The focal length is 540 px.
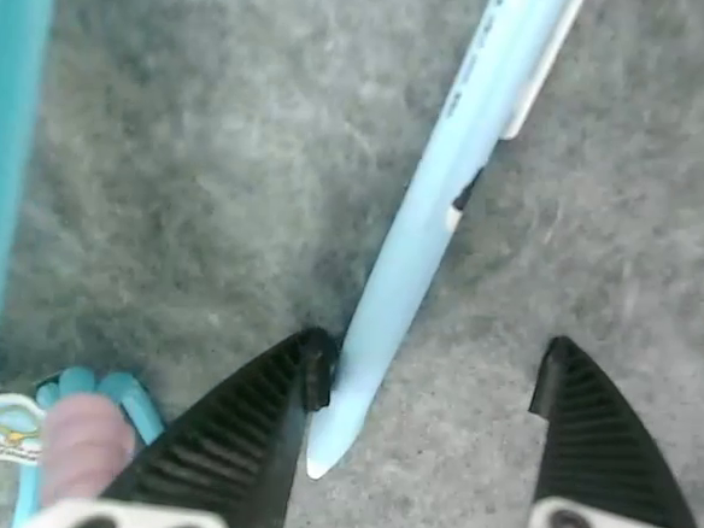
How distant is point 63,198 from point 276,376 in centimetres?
6.2

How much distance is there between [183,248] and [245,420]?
4.3cm

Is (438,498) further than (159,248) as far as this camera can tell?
Yes

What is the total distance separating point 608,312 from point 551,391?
28mm

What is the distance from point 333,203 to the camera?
0.119m

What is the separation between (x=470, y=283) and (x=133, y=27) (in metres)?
0.088

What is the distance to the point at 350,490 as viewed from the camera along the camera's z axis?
0.491 ft

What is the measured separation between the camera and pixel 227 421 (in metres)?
0.098

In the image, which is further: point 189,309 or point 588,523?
point 189,309

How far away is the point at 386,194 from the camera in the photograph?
0.118 metres

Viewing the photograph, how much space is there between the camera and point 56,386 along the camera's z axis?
0.134 meters

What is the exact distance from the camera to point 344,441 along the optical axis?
0.136 meters

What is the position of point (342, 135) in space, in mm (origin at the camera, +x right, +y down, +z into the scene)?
(-2, -27, 114)

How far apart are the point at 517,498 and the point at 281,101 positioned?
4.68 inches

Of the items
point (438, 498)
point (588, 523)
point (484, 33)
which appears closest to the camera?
point (588, 523)

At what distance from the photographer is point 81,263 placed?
0.129 meters

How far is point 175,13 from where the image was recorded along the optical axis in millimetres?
106

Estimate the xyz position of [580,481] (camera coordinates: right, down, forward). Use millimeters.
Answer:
(35, 34, 83)

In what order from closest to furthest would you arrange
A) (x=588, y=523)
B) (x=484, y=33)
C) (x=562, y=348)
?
(x=588, y=523) → (x=484, y=33) → (x=562, y=348)

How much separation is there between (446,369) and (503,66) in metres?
0.072

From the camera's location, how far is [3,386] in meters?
0.144

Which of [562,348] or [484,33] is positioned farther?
[562,348]

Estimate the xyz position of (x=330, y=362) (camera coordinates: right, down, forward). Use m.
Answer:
(-0.005, 0.023, 0.130)
